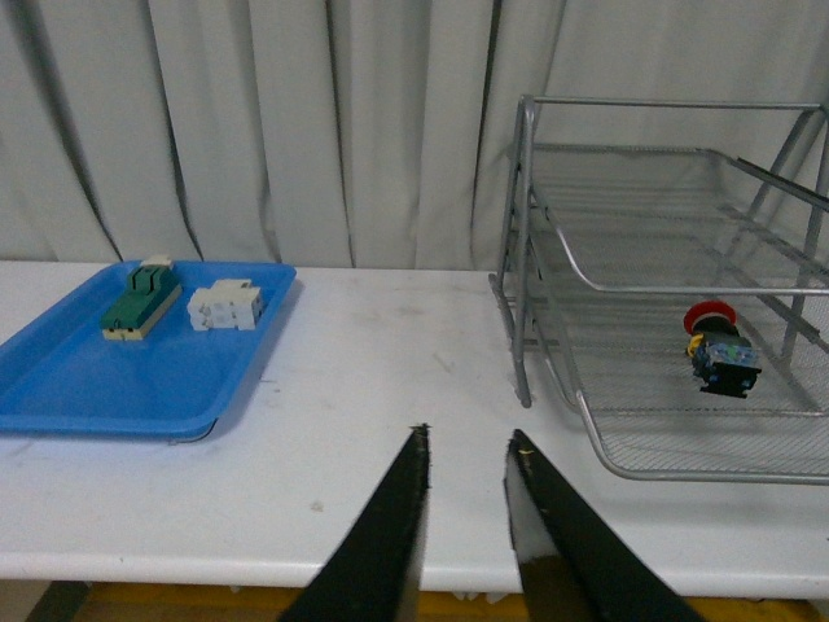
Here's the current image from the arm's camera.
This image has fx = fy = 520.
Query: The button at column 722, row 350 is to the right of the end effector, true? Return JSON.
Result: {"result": true}
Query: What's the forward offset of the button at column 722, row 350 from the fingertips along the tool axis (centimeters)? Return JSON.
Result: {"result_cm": 22.6}
